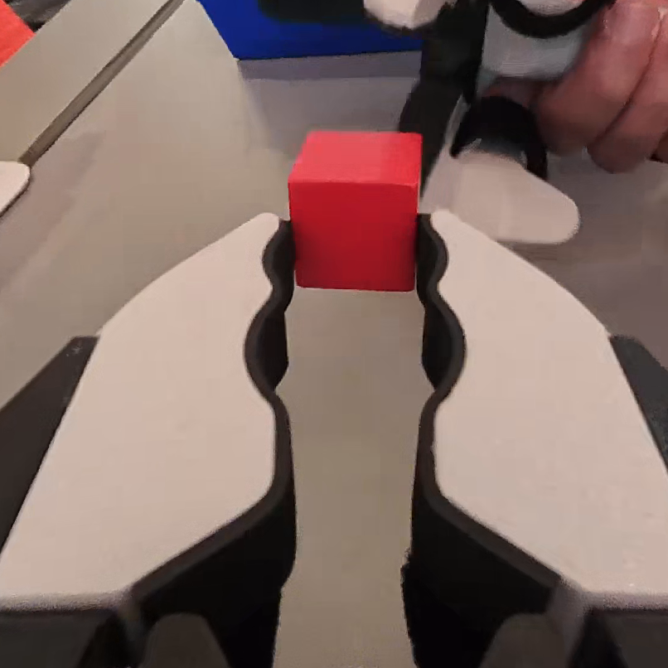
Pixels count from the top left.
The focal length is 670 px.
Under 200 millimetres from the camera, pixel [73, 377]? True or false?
true
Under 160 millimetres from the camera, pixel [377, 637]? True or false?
false
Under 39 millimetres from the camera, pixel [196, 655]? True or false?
false
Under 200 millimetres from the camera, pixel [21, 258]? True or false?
false
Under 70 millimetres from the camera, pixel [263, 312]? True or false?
false
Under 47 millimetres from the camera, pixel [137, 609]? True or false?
false
